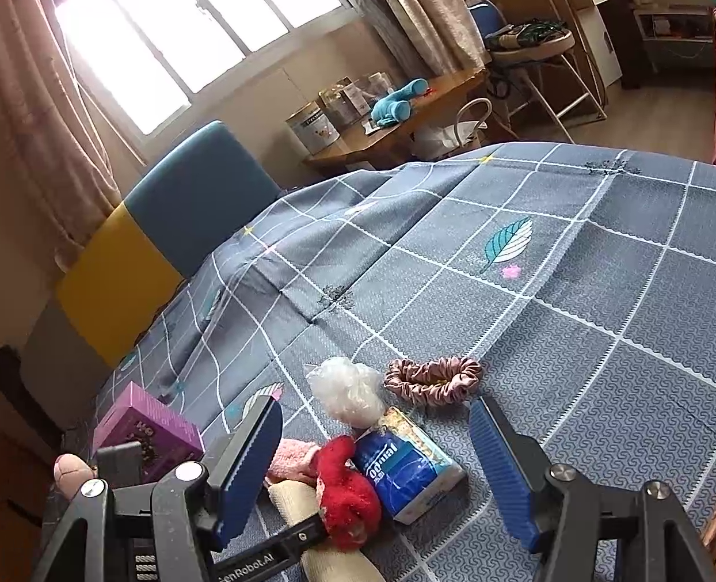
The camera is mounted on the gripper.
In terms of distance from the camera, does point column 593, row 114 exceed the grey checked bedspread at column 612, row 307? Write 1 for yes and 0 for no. 1
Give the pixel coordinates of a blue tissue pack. column 405, row 467
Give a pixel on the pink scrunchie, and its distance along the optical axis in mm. column 434, row 379, 266 mm
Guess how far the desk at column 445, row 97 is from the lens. About 850 mm.
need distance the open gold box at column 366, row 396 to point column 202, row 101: I can't tell, because I don't see any open gold box.
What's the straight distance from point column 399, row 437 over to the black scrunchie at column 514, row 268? I can't answer that: there isn't a black scrunchie in the photo.
